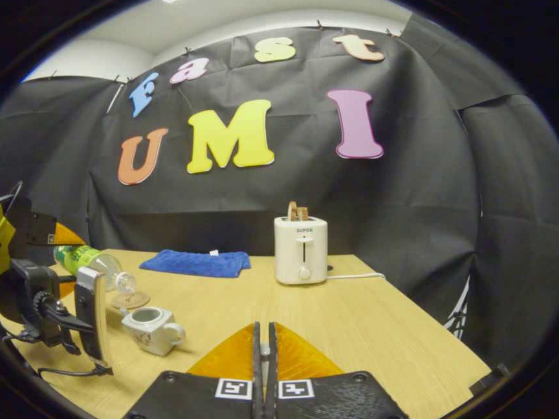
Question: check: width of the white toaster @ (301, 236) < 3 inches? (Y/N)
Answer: N

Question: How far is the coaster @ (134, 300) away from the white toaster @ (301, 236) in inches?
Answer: 15.9 inches

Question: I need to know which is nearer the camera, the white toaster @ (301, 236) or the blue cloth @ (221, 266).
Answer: The white toaster

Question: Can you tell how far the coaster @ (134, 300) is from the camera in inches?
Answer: 13.8 inches

